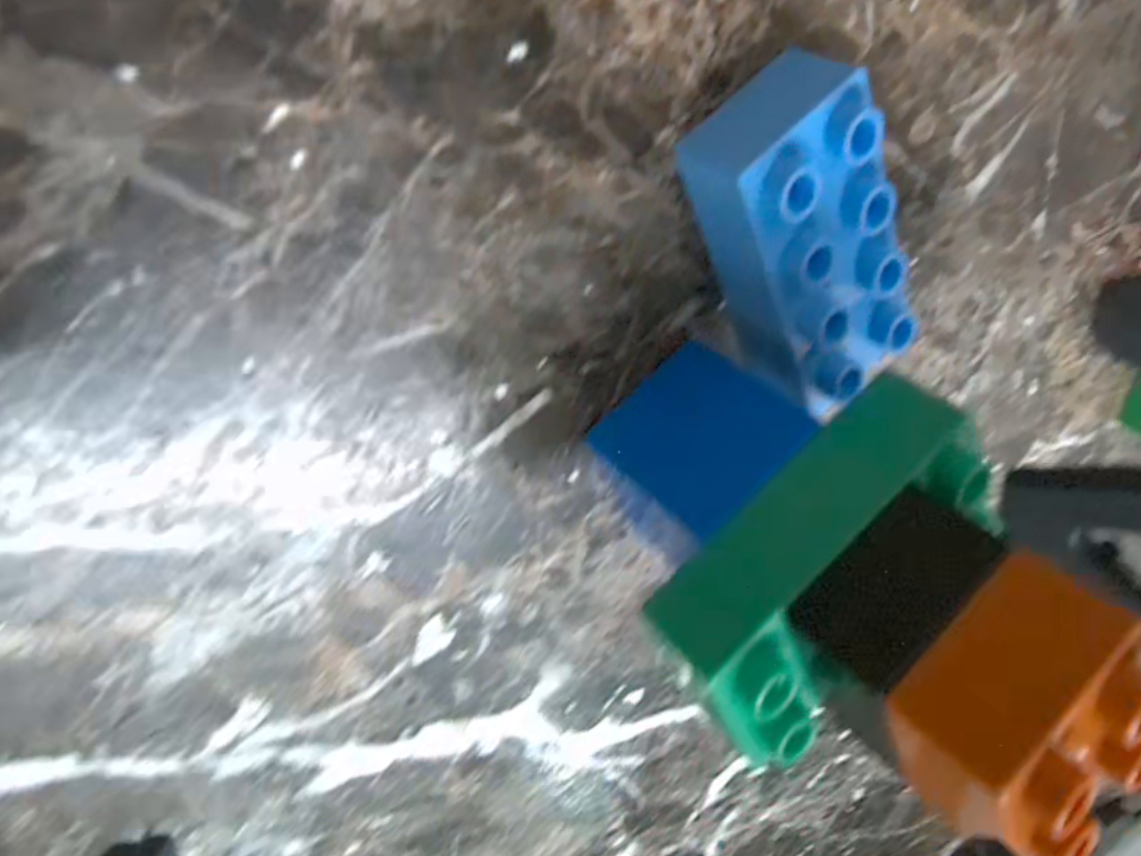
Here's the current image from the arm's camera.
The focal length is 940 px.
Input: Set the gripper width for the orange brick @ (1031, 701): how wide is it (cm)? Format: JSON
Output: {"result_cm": 3.5}
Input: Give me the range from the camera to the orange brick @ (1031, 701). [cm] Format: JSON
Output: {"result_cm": 12.8}
